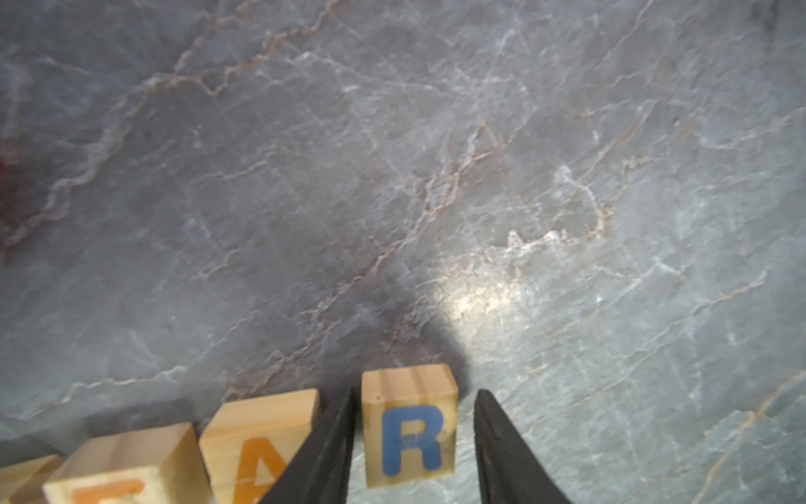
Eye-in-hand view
Operator: How wide does the hand have to open to take the block at [409, 397]? No need to be exact.
Robot: approximately 28 millimetres
Operator: What's the distance to the block at [409, 397] from the camera position? No need to be exact.
Robot: approximately 83 millimetres
